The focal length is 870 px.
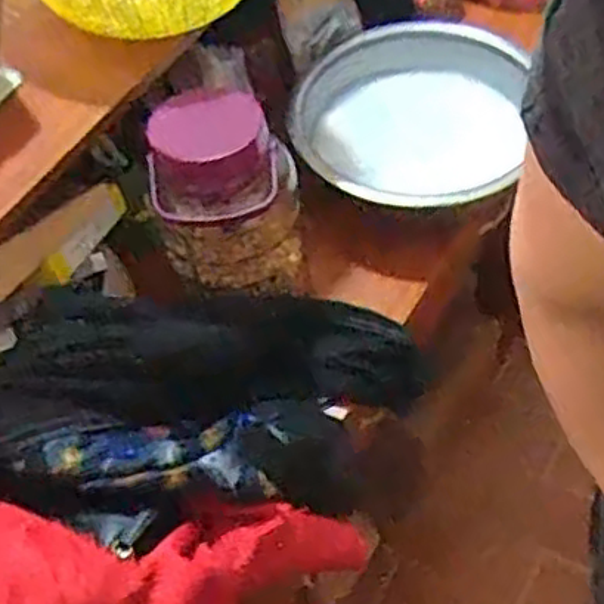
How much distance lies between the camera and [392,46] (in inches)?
52.98

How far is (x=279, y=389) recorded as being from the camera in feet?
3.48

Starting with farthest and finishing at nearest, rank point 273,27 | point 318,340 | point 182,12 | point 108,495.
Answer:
point 273,27 → point 318,340 → point 182,12 → point 108,495

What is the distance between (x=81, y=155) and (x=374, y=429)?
0.50 m

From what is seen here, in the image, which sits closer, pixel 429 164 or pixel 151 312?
pixel 151 312

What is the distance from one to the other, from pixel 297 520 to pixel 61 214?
0.42m

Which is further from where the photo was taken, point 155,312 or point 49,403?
point 155,312

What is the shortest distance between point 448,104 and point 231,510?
70.2 centimetres

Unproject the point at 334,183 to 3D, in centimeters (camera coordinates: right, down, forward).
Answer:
(4.4, -15.3, 115.0)

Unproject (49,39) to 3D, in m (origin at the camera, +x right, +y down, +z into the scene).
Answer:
(-0.300, -0.312, 1.083)

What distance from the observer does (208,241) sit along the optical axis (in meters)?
0.98

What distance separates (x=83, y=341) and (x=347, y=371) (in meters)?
0.32

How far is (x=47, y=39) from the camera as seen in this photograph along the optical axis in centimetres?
107.9

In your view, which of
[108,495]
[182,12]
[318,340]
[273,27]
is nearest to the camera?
[108,495]

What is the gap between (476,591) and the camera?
1.54 m

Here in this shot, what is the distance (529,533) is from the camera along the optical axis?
157.2 centimetres

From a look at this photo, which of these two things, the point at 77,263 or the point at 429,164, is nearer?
the point at 77,263

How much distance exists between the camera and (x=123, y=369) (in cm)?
97.8

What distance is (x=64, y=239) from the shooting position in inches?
39.55

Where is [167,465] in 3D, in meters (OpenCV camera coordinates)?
(-0.135, 0.167, 0.885)

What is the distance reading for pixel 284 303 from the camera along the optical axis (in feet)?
3.47

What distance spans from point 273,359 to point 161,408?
15.2 cm

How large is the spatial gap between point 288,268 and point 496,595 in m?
0.84
